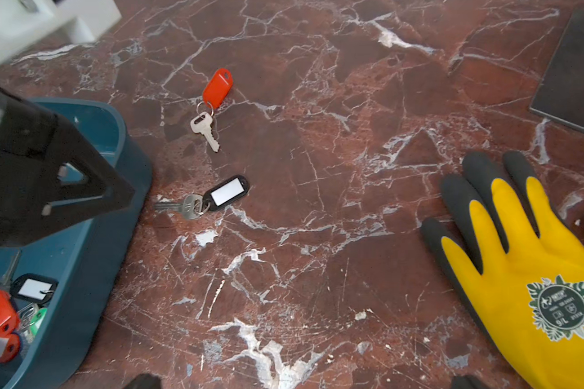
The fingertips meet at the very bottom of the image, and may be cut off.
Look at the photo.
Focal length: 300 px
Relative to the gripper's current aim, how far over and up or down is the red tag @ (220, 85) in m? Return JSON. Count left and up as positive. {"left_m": 0.099, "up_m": 0.056}
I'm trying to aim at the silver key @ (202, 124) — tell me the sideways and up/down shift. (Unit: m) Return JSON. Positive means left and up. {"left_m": 0.117, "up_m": 0.020}
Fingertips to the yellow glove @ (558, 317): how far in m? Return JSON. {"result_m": 0.209}
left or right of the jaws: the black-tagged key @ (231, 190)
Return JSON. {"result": "left"}
